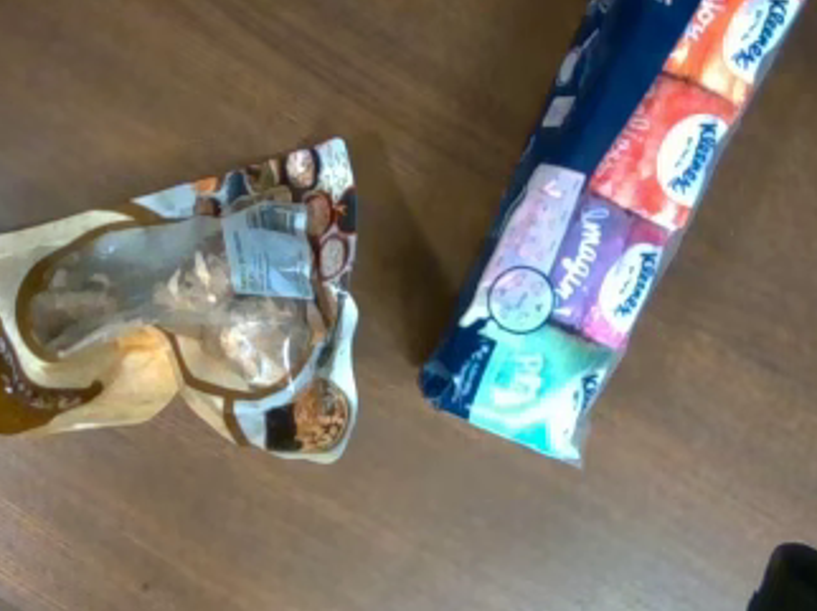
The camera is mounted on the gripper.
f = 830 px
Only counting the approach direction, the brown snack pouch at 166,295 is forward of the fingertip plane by 9.9 inches.
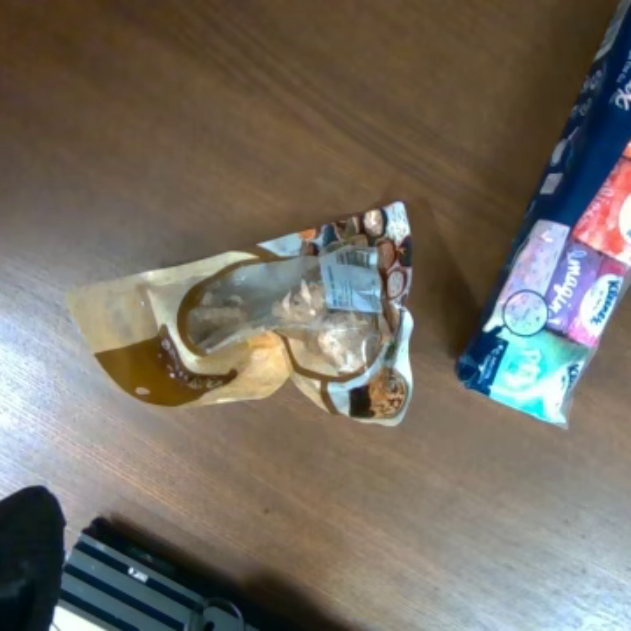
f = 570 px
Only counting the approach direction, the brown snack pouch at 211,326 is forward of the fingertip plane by 9.8 inches.
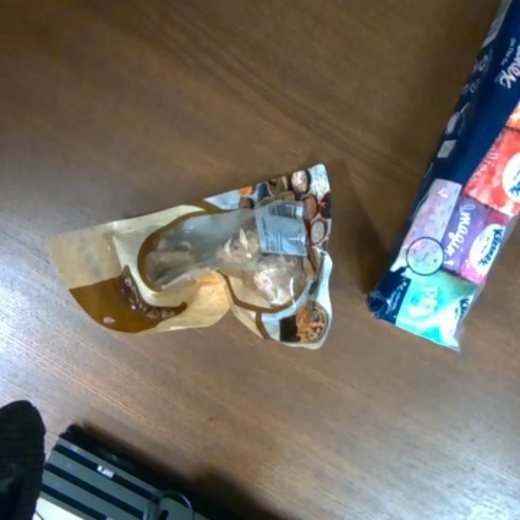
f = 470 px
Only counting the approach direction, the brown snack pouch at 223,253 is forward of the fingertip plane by 9.9 inches.
